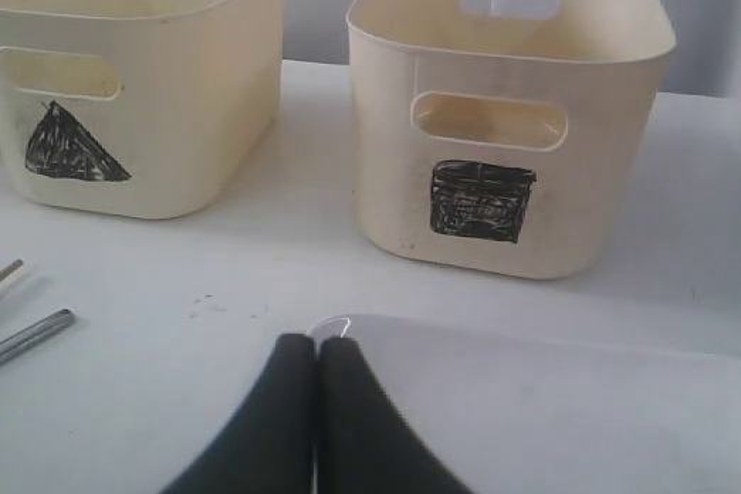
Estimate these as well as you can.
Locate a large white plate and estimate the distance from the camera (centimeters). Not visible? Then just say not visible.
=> x=601, y=437, 33.2 cm
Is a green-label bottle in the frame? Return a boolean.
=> False
